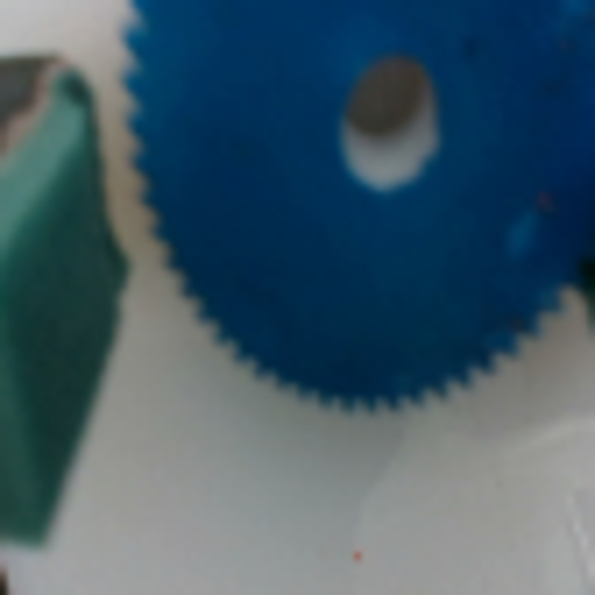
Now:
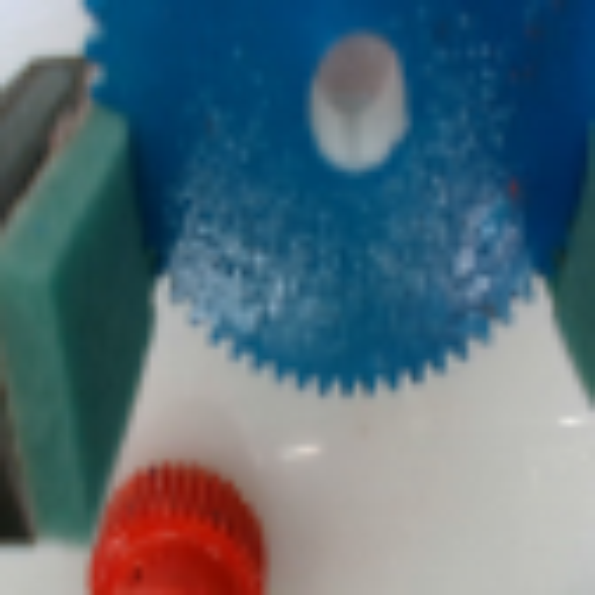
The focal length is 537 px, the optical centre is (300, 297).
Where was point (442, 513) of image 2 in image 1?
out of view
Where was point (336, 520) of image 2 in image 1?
out of view
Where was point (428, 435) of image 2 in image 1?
out of view
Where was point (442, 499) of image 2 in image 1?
out of view
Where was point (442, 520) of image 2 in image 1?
out of view
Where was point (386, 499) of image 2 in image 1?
out of view
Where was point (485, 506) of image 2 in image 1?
out of view
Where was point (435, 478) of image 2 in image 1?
out of view
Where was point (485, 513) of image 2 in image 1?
out of view
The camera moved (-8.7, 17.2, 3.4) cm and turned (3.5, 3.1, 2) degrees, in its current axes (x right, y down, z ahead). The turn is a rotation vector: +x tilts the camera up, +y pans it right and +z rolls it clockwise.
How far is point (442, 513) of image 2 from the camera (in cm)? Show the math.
Same point in image 1: out of view, so can't triangulate
Depth: about 34.1 cm
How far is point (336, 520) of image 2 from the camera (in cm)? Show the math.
Same point in image 1: out of view, so can't triangulate
Depth: about 33.7 cm
